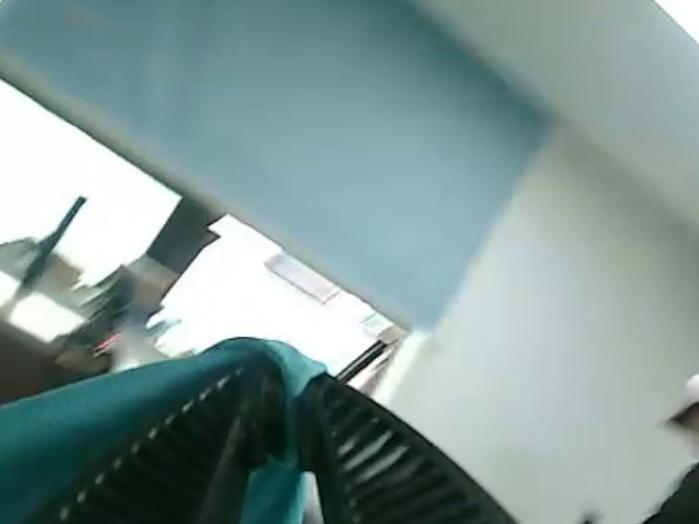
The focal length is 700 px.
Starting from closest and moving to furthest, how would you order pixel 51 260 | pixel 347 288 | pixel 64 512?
pixel 64 512 → pixel 51 260 → pixel 347 288

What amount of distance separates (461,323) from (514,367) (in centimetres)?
31.2

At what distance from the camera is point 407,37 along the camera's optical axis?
2.661 m

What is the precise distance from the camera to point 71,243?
7.681 ft

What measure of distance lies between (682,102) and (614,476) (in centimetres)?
158.2

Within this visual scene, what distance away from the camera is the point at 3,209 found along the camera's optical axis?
2271 millimetres

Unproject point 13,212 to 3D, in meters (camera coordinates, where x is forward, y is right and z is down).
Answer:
(2.279, -1.109, -0.163)

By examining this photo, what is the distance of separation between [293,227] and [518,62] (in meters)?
1.097

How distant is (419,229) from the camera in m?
2.696

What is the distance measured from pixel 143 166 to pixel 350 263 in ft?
2.682

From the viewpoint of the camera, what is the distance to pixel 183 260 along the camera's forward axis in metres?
2.464

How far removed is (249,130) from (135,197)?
0.461 metres

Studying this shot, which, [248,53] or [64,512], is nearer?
[64,512]

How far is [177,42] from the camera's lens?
7.772ft

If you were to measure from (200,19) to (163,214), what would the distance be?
67.9cm

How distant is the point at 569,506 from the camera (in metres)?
2.974

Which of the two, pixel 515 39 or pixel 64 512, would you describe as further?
pixel 515 39

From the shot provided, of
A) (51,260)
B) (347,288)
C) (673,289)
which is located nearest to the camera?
(51,260)

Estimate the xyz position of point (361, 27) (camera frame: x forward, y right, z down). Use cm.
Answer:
(259.6, 4.2, -86.7)

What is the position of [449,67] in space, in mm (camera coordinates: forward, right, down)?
(2723, 384, -752)

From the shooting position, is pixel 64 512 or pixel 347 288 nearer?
pixel 64 512

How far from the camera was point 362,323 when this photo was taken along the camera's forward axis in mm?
2709

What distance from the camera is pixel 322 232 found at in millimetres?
2563
